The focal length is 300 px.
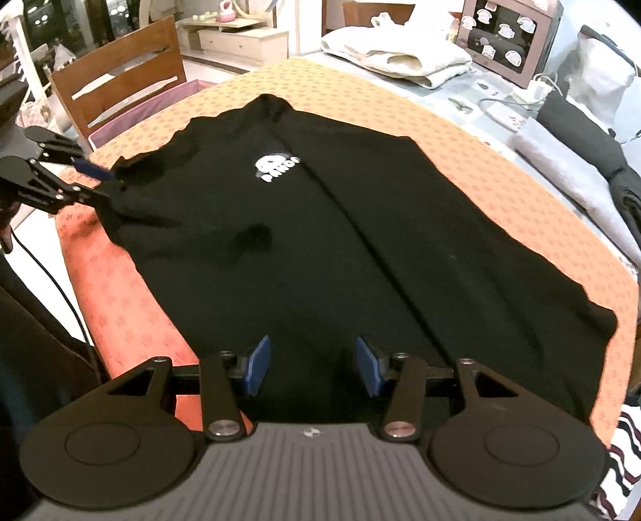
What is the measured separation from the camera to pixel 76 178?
0.334 metres

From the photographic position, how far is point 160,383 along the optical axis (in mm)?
71

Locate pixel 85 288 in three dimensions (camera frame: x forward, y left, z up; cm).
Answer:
(24.1, 23.2, -1.8)

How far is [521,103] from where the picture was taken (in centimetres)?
51.0

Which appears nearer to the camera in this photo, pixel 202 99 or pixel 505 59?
pixel 202 99

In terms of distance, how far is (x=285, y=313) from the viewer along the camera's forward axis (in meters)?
0.230

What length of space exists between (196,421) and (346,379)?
11.3 cm

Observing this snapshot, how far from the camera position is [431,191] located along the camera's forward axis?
0.291 m

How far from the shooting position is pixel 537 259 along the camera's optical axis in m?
0.253

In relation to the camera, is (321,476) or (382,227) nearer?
(321,476)

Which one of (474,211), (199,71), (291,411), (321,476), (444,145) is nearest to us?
(321,476)

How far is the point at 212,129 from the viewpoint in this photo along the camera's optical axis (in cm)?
35.2

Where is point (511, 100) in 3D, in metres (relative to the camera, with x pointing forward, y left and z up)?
(0.520, -0.483, 0.413)

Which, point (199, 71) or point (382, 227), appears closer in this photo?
point (382, 227)

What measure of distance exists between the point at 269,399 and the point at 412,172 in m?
0.266

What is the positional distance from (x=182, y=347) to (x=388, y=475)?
20.9cm

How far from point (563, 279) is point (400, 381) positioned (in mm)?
293

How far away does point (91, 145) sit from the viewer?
616mm

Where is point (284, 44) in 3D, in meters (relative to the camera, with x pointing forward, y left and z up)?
(2.357, 0.285, 2.263)

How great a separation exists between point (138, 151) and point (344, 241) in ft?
1.089

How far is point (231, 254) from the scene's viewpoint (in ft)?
0.847

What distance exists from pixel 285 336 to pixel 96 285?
20.0 cm

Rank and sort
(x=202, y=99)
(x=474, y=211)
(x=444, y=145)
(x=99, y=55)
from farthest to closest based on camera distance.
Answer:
1. (x=99, y=55)
2. (x=202, y=99)
3. (x=444, y=145)
4. (x=474, y=211)
